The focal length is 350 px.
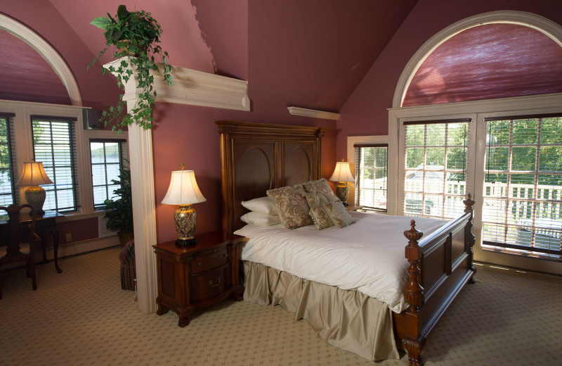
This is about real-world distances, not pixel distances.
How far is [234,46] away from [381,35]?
227cm

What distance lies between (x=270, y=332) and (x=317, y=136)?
283cm

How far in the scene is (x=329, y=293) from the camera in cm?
289

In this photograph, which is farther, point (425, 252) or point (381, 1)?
point (381, 1)

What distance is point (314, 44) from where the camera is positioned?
4.03 meters

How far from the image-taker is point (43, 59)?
15.5 ft

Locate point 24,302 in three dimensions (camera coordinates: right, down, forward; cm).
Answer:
(-259, 120, 358)

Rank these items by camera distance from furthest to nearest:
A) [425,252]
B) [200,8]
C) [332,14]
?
[332,14] → [200,8] → [425,252]

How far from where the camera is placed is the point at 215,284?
10.6 ft

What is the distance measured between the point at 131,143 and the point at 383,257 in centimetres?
231

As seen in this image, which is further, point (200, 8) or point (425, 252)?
point (200, 8)

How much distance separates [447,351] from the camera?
2.63 m

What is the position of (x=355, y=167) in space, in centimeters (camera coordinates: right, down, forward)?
(116, -24, 548)

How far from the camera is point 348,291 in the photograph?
2.77 metres

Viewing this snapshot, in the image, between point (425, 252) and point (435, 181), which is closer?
point (425, 252)

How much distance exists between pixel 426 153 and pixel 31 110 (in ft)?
17.2

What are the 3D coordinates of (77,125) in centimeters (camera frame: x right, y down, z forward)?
(-290, -82, 505)

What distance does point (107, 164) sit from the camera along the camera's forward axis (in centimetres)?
548

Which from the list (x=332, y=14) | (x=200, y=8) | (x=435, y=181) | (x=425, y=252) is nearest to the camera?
(x=425, y=252)

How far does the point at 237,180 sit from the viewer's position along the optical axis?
3.84m

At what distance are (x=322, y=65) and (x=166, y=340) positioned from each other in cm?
345

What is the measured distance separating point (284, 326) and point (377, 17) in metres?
3.72

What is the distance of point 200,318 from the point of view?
318 centimetres
